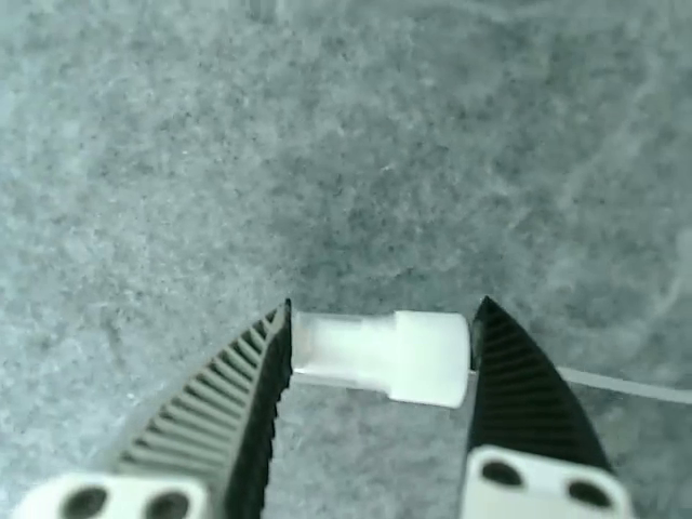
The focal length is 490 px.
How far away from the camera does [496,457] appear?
7.5 centimetres

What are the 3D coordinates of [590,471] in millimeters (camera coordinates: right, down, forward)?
(38, 33, 74)

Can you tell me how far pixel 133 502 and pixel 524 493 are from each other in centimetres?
5.5

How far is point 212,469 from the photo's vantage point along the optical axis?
0.08m

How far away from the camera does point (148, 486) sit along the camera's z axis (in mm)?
72

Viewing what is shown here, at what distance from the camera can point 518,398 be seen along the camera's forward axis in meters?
0.09

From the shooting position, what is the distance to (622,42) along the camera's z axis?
0.14 meters

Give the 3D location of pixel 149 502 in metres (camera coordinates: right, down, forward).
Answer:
(-0.027, 0.035, 0.070)

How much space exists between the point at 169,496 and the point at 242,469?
0.01 m

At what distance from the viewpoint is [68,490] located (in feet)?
0.23

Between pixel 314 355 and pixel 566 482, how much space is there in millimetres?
67

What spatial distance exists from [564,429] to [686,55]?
0.13 meters

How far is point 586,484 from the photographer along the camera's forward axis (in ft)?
0.24

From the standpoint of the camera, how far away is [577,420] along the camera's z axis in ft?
0.28

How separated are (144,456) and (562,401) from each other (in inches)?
2.94

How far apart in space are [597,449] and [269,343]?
2.60 inches

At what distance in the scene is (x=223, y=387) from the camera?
0.321ft

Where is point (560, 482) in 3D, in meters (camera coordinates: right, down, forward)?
(0.032, 0.033, 0.072)
